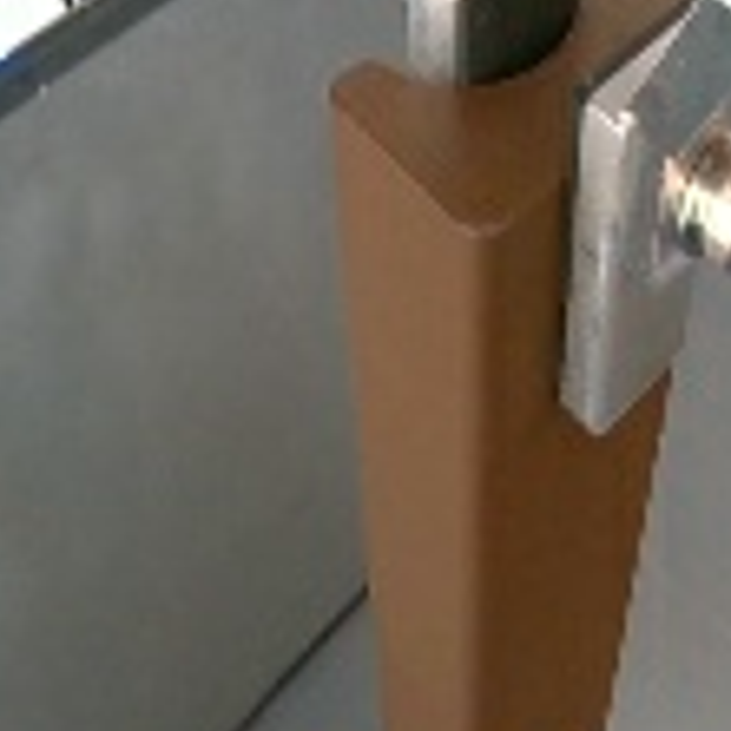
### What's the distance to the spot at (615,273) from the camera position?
0.125 m

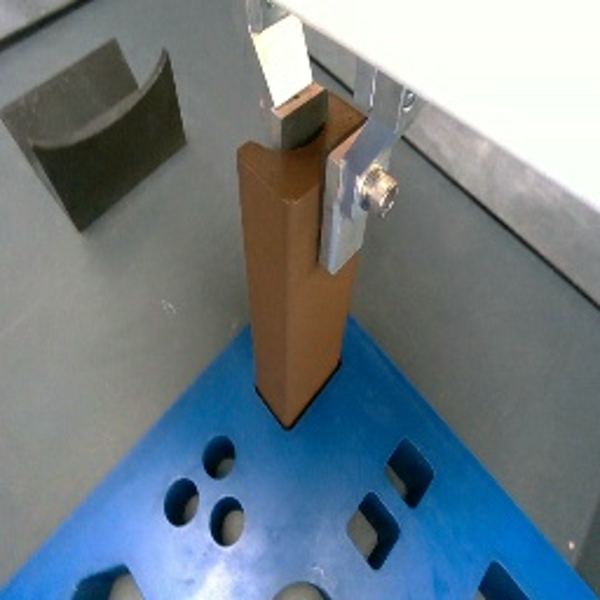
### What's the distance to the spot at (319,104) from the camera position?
0.137 m

